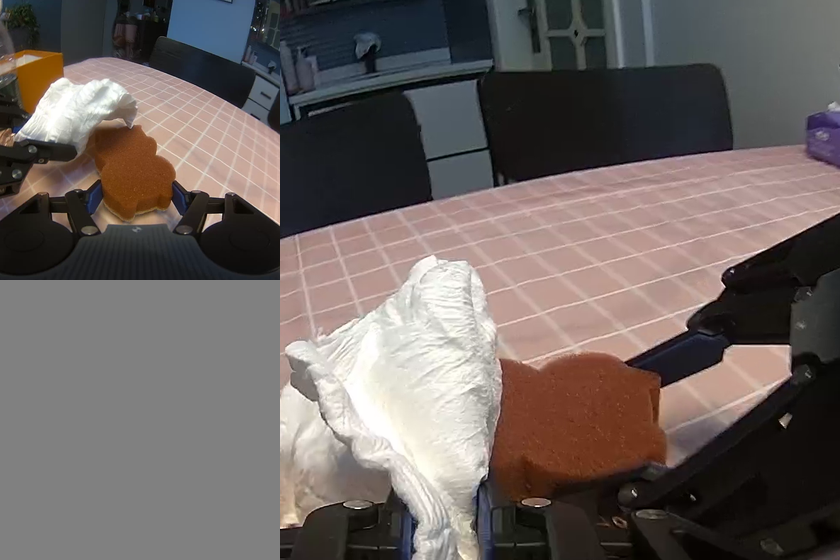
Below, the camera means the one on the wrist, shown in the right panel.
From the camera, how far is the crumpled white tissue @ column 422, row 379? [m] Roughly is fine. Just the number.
0.14

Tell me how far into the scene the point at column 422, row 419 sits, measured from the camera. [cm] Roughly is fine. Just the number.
13

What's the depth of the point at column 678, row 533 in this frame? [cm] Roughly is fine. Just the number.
9

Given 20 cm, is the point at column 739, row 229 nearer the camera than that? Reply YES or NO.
NO

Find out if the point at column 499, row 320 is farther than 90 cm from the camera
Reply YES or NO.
NO

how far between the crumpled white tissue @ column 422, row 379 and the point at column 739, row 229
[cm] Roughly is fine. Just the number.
43

